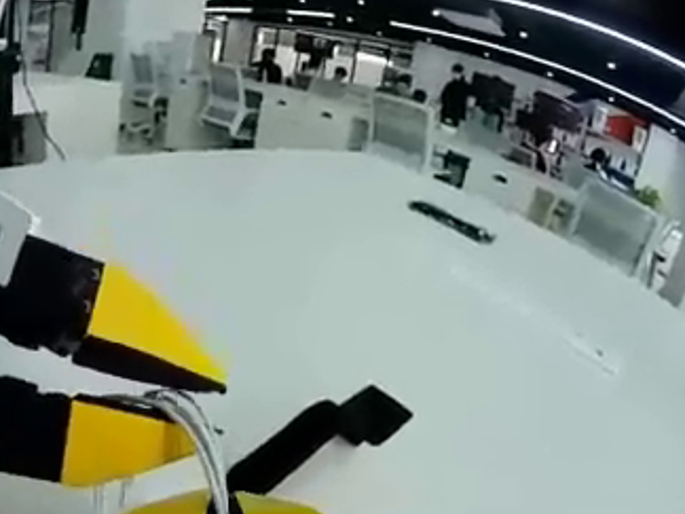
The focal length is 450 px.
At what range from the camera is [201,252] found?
0.393 metres

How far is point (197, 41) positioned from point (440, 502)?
414.8 cm

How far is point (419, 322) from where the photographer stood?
1.275ft

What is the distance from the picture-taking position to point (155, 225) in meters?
0.422

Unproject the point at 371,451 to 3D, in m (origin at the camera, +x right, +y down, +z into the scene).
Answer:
(0.020, 0.108, 0.236)

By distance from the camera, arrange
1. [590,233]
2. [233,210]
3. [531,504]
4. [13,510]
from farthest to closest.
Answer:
[590,233] > [233,210] > [531,504] > [13,510]

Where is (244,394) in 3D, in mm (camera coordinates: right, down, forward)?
(-55, 79, 244)

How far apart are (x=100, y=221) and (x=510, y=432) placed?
415 mm

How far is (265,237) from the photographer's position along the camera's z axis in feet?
1.521

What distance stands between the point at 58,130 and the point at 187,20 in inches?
118.46

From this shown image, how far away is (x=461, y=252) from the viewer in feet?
1.995

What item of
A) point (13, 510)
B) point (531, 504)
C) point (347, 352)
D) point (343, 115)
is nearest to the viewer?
point (13, 510)

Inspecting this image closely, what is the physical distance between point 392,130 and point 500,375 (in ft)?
7.647

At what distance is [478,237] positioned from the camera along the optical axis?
0.702 metres

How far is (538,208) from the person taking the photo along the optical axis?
2259mm

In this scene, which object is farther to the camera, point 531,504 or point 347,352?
point 347,352

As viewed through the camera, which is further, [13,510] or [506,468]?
[506,468]

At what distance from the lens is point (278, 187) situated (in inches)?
25.99

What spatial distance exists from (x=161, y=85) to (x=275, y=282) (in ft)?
13.242

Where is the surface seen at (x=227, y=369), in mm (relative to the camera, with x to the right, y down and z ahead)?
(-68, 68, 258)

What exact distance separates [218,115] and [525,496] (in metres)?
3.455

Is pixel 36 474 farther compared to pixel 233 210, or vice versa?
pixel 233 210

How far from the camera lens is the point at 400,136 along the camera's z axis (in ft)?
8.181
